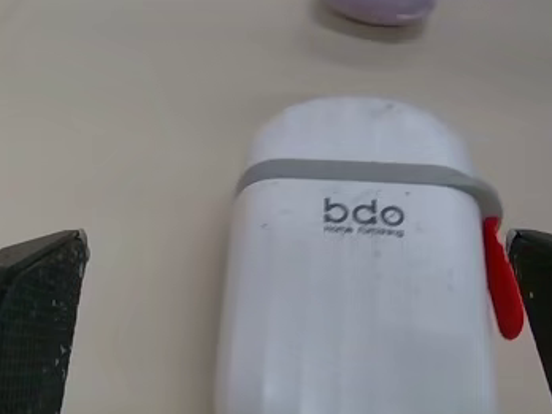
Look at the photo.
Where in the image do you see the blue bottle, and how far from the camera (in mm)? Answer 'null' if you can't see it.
null
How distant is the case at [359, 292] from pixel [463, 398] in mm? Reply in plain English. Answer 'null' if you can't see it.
My estimate is 29 millimetres.
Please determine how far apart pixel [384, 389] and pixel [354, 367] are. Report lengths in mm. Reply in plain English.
roughly 7 millimetres
